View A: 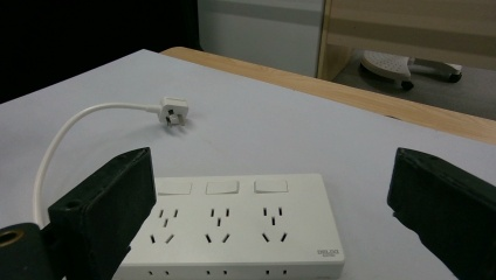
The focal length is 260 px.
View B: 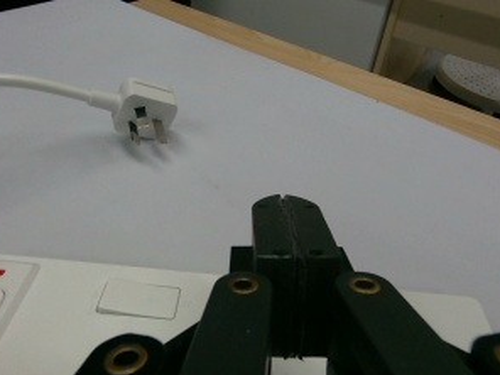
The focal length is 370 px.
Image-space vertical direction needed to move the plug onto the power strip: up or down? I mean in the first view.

down

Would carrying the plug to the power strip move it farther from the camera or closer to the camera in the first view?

closer

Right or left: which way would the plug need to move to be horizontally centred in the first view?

right

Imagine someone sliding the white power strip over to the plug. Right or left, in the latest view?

right

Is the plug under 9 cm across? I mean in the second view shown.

yep

